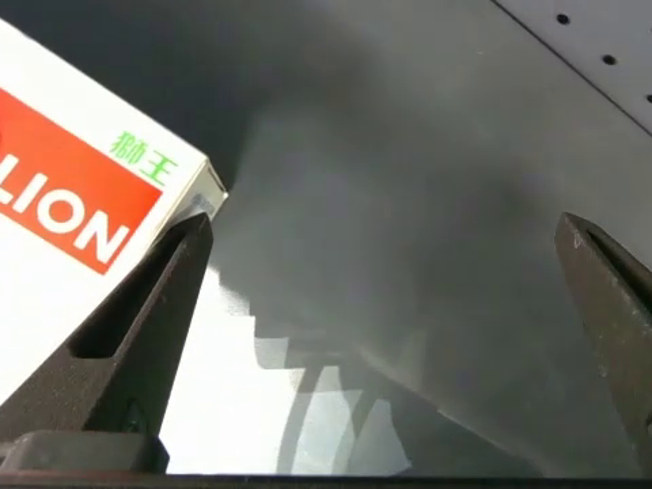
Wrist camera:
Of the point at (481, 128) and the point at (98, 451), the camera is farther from the point at (481, 128).
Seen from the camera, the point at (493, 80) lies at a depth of eight inches.
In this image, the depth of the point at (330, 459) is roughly seven inches.
